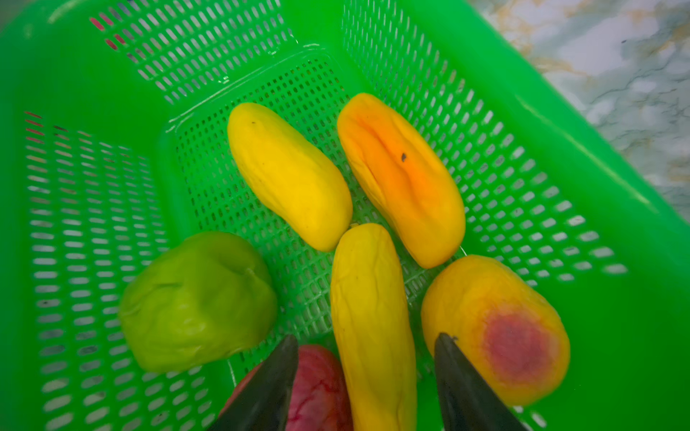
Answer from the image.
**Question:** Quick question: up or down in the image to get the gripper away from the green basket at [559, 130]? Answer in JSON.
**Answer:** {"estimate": "down"}

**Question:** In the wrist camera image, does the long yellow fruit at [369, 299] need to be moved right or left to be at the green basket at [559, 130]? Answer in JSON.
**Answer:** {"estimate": "right"}

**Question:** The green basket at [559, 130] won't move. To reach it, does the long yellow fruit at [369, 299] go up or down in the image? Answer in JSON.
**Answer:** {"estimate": "up"}

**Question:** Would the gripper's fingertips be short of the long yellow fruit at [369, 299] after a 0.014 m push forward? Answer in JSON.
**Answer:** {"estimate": true}

